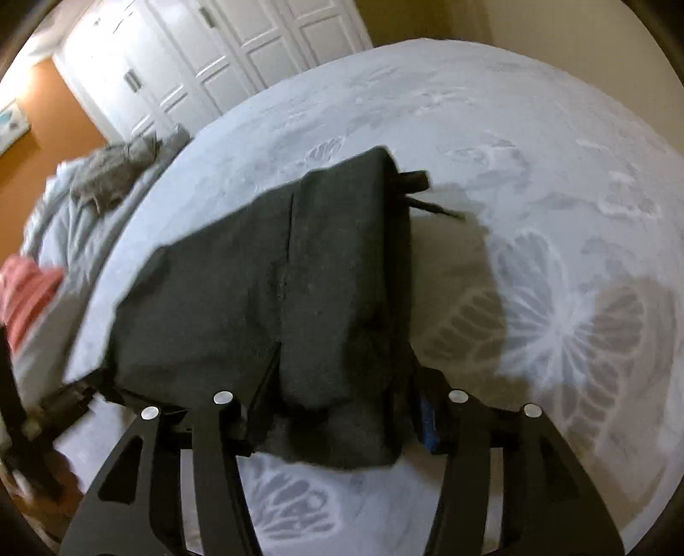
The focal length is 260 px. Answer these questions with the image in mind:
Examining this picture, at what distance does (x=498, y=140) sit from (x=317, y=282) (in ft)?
0.75

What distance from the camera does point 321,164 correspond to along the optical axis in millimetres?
280

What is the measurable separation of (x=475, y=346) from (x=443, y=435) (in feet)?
0.21

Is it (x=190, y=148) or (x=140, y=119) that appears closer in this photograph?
(x=190, y=148)

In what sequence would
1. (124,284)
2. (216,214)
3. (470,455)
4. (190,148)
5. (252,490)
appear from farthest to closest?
(190,148) > (124,284) > (216,214) > (252,490) > (470,455)

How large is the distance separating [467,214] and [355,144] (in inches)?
7.02

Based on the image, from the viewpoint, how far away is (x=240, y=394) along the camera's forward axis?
0.256 feet

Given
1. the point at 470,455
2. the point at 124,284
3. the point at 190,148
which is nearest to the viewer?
the point at 470,455

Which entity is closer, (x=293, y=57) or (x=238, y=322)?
(x=238, y=322)

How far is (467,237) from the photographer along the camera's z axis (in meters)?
0.15

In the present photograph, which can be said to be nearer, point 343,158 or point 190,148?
point 343,158

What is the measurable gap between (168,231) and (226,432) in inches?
17.51

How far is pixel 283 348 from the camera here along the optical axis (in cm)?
10.4

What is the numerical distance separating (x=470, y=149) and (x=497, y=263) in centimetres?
13.1

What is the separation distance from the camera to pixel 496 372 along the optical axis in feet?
0.34

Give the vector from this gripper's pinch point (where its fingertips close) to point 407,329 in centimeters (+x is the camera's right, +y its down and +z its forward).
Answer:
(3.3, -1.1, 0.0)

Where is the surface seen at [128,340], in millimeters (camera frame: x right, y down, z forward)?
(-201, 58, 184)

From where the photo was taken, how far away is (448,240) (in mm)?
157

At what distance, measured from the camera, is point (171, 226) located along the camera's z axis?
39.4cm

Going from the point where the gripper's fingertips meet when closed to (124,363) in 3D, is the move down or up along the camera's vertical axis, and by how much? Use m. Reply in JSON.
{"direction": "down", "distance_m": 0.040}

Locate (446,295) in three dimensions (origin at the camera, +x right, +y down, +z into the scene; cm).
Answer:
(5.9, 0.9, 13.8)

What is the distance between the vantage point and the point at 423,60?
46.1 centimetres

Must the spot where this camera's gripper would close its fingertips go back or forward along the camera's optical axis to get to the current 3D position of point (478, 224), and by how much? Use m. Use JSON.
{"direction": "forward", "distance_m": 0.025}

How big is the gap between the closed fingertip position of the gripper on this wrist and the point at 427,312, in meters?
0.05

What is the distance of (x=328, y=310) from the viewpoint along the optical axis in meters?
0.10

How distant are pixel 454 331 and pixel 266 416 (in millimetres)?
98

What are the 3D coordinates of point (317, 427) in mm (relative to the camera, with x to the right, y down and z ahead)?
(-9, 60, 94)
